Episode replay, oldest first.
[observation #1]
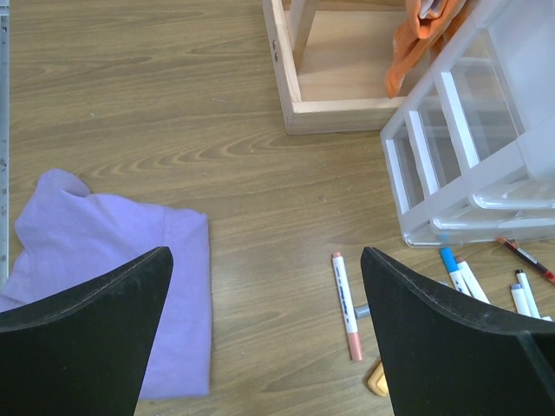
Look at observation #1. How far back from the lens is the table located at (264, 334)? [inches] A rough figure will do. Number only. 15
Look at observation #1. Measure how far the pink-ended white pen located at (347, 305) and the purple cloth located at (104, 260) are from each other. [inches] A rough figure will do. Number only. 10
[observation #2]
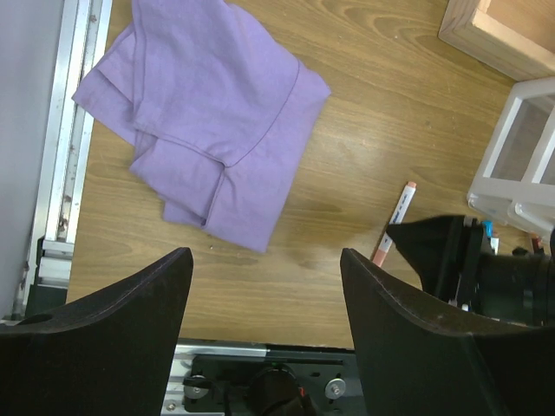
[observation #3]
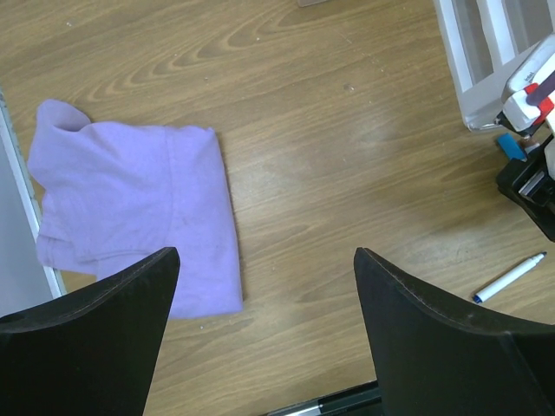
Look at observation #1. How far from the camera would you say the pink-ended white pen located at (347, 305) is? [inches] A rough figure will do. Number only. 15
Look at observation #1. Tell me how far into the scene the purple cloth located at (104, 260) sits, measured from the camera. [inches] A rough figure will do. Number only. 13
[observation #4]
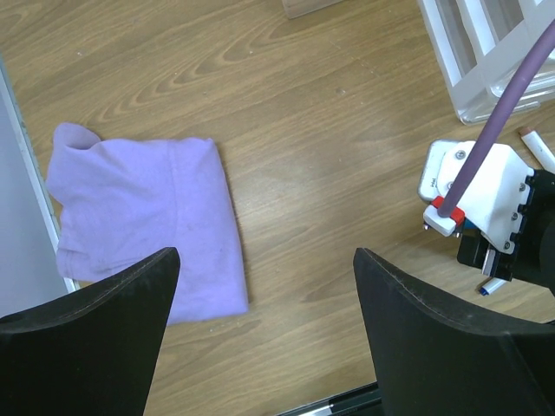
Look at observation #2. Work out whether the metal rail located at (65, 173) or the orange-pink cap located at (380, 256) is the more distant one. orange-pink cap
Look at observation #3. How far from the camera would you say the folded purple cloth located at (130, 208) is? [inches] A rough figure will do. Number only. 13
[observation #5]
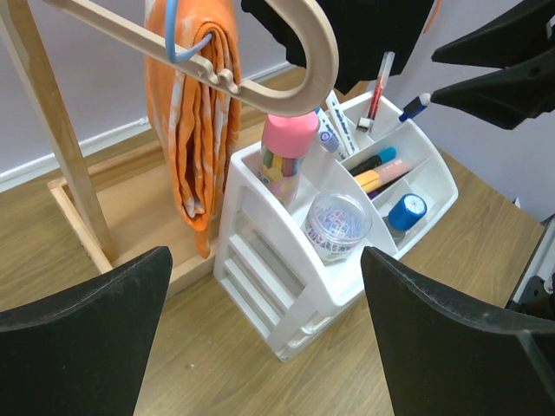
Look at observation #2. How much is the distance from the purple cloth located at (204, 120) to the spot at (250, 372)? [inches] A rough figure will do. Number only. 12
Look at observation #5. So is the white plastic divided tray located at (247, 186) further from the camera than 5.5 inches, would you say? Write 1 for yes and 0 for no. 1
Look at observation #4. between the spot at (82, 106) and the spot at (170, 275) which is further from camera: spot at (82, 106)
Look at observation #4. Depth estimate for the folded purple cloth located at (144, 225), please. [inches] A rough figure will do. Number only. 14
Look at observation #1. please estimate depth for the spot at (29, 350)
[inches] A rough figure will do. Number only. 3
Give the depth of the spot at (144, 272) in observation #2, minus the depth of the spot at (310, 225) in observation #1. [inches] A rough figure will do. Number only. -12
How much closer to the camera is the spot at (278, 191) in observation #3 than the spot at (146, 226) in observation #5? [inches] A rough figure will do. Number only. 7
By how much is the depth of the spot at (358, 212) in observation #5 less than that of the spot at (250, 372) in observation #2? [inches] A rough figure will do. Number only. 3
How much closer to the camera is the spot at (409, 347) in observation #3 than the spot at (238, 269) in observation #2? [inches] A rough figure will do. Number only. 12
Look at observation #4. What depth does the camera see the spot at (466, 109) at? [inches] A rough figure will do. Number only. 13
